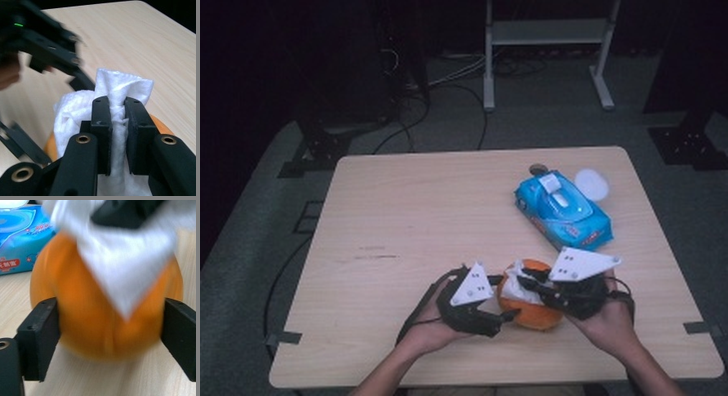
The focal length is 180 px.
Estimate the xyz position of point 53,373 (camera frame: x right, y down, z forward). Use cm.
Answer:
(-4.4, 7.5, 17.4)

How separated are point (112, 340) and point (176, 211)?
75mm

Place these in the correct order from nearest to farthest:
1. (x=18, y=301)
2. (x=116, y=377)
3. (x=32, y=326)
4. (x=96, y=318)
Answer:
(x=32, y=326)
(x=96, y=318)
(x=116, y=377)
(x=18, y=301)

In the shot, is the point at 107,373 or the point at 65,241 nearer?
the point at 65,241

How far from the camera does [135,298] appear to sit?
86mm

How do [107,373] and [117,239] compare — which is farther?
[107,373]

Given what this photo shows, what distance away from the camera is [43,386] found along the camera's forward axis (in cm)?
16.7

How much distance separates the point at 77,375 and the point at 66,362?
0.018 metres

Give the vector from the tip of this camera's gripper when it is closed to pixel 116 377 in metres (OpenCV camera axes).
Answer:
(0.010, 0.068, 0.055)

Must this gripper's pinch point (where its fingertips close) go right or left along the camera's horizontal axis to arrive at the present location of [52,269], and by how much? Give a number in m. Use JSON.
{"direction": "left", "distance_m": 0.030}

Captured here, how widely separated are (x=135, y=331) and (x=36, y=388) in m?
0.124

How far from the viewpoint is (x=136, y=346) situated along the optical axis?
0.108 m

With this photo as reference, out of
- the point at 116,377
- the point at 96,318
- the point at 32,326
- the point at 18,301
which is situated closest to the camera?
the point at 32,326

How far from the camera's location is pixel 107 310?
0.280 feet

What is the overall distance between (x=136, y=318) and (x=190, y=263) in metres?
0.224

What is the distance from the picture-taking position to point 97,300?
82mm

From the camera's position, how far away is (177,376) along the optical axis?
16.6 centimetres

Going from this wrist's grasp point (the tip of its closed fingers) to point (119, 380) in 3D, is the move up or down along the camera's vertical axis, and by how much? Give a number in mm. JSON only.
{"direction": "down", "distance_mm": 70}

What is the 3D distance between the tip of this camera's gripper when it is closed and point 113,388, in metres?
0.090

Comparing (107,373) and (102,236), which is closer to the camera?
(102,236)

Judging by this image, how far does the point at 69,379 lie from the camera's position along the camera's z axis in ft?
0.558

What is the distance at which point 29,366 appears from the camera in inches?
2.74

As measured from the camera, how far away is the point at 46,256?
93mm

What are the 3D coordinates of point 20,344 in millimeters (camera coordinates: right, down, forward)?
(-30, 18, 68)

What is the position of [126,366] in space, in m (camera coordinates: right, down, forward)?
(0.028, 0.067, 0.175)

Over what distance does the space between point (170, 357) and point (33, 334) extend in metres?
0.155
